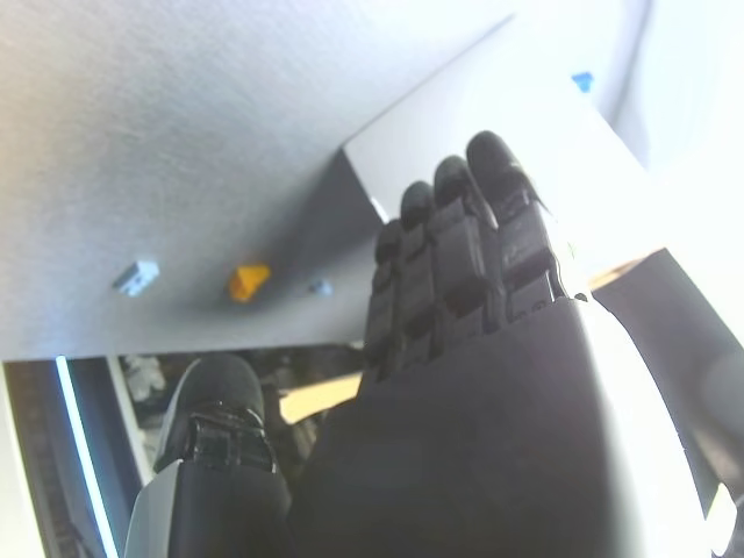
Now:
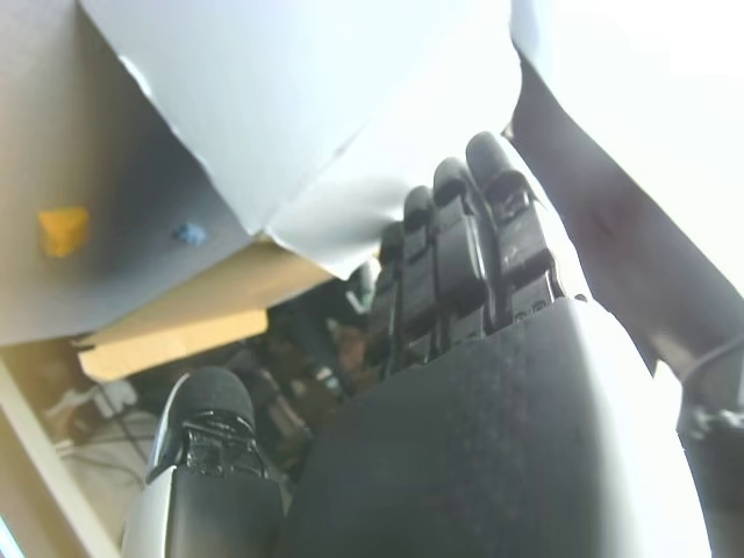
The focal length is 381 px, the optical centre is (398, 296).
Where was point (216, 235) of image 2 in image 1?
[339, 291]
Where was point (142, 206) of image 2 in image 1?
[303, 268]
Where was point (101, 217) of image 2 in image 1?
[274, 274]
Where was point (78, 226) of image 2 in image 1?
[262, 280]
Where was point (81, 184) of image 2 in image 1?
[276, 252]
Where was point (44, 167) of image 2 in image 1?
[261, 241]
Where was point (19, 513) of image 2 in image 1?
[115, 493]
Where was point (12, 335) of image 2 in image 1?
[169, 347]
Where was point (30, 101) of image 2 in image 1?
[278, 202]
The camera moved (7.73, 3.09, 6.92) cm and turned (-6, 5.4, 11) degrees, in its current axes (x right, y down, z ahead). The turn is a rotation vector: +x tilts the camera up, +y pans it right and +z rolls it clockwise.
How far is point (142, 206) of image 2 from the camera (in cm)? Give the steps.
Match in image 1: (303, 268)
Lens distortion: small
With the camera's turn undone = (303, 268) rotated by (6, -5.4, -11) degrees = (255, 249)
Parallax in x = 255 − 142 = 113 px
Pixels from centre = 255 − 398 = -143 px
Depth = (focal length × move right − pixels from centre × move ahead) / parallax = (381 × 7.73 − (-143) × 6.92) / 113 = (2945.13 − (-989.56)) / 113 = 3934.69 / 113 = 34.8 cm
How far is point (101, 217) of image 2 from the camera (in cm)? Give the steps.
Match in image 1: (274, 274)
Lens distortion: small
With the camera's turn undone = (274, 274) rotated by (6, -5.4, -11) degrees = (226, 261)
Parallax in x = 226 − 101 = 125 px
Pixels from centre = 226 − 398 = -172 px
Depth = (focal length × move right − pixels from centre × move ahead) / parallax = (381 × 7.73 − (-172) × 6.92) / 125 = (2945.13 − (-1190.24)) / 125 = 4135.37 / 125 = 33.1 cm
